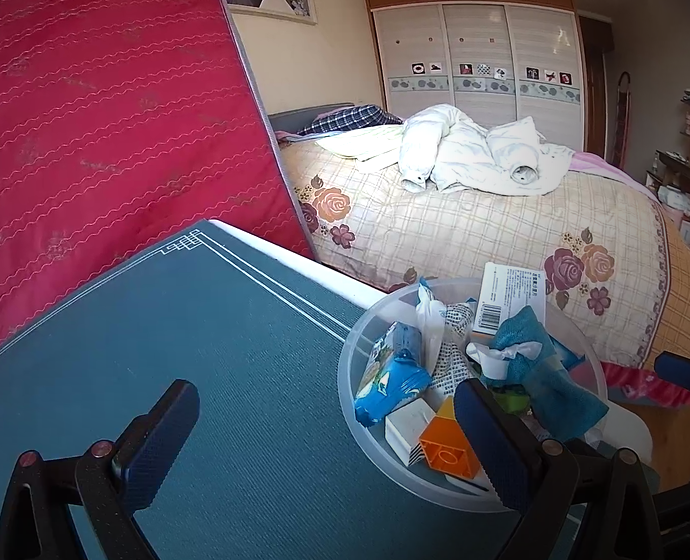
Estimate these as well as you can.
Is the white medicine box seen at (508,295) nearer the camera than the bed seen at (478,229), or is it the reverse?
The white medicine box, by the look of it.
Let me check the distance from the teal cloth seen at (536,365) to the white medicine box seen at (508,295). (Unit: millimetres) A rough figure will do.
91 millimeters
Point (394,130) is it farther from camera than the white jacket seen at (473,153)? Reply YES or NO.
YES
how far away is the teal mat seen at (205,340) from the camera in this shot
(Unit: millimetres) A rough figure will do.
Approximately 306 millimeters.
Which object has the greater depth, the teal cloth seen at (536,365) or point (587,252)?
Point (587,252) is more distant.
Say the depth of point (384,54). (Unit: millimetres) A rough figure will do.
2868 millimeters or so.
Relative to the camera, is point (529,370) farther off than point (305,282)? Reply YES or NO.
NO
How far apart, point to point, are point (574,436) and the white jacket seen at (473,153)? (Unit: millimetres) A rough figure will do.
Close to 995 millimeters.
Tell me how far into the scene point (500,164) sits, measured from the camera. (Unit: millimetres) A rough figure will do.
Its depth is about 875 millimeters.
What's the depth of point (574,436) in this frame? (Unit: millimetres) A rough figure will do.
Approximately 128 millimeters.
